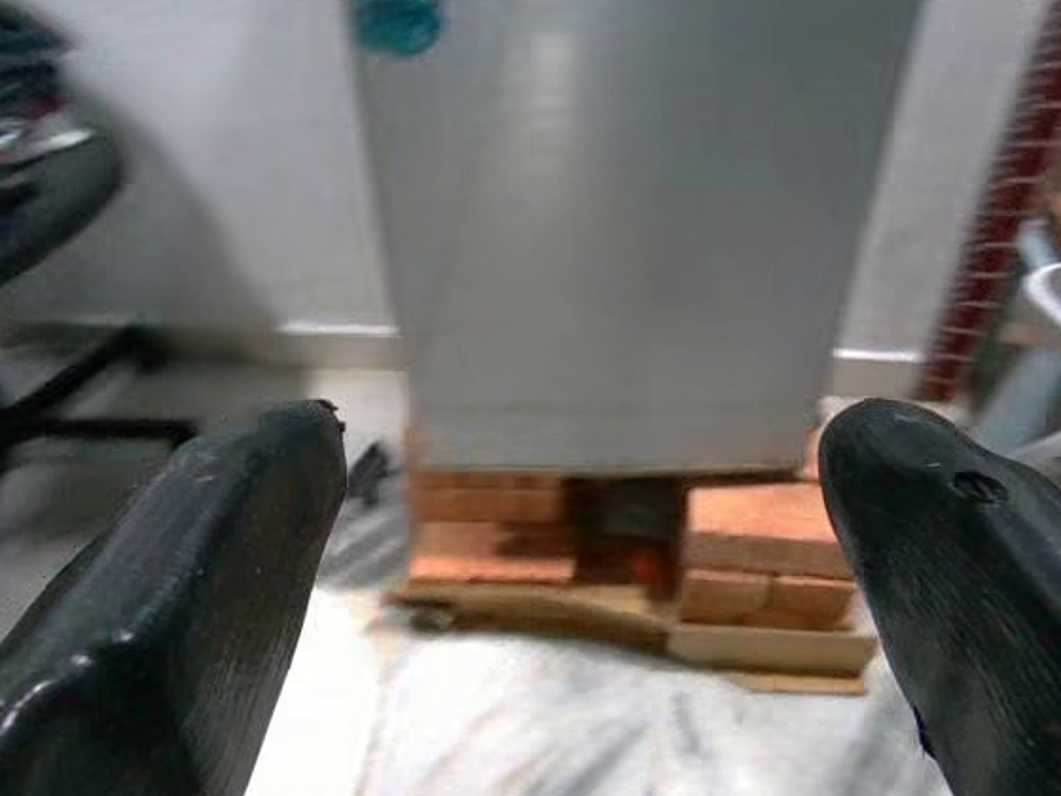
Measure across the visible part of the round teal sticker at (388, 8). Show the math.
Actual size ~ 7.4 cm
Endpoints: (349, 8), (444, 8)
Size in pixels = 444 - 349 = 95 px
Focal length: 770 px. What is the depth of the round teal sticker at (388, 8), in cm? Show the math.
Depth = focal length * actual size / size in pixels = 770 * 7.4 / 95 = 60.0 cm
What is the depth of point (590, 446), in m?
0.857
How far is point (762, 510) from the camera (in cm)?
85.8
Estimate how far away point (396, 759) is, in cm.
84.8
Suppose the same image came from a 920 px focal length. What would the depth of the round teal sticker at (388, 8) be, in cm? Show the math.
Depth = focal length * actual size / size in pixels = 920 * 7.4 / 95 = 71.7 cm
